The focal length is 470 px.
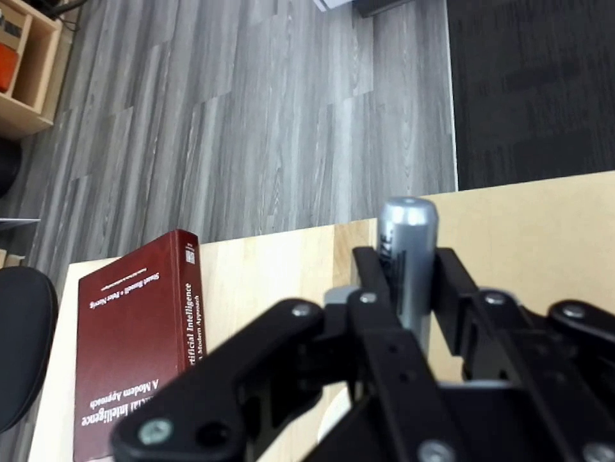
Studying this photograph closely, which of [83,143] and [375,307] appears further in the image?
[83,143]

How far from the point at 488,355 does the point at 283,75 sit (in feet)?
6.342

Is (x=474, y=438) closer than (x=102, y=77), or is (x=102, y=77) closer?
(x=474, y=438)

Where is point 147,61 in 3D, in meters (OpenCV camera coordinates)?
(-0.845, -0.898, 2.517)

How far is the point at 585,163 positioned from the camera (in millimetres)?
1218

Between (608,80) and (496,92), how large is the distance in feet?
0.952

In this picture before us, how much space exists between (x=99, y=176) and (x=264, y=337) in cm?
258.6

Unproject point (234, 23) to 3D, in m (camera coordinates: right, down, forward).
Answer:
(-0.340, -0.964, 2.198)

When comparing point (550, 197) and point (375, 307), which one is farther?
point (550, 197)

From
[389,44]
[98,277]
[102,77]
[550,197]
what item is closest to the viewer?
[550,197]

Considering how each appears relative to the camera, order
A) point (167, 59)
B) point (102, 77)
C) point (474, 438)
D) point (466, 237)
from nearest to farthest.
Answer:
point (474, 438)
point (466, 237)
point (167, 59)
point (102, 77)

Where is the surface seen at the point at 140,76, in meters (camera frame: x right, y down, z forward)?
(-0.879, -0.814, 2.510)

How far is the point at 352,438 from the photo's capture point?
0.271 feet

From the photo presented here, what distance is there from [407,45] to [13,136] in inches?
103.47

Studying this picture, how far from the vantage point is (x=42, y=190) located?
107.39 inches

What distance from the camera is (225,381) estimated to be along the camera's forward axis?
0.094 metres

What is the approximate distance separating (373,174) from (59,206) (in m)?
1.853

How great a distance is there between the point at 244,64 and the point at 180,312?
1.737 metres

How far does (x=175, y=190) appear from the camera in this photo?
2.083 m

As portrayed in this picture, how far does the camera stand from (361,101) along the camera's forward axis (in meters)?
1.671

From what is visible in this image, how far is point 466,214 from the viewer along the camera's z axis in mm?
353

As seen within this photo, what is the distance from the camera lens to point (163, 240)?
602 millimetres

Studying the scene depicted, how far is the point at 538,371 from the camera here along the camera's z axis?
0.090 meters
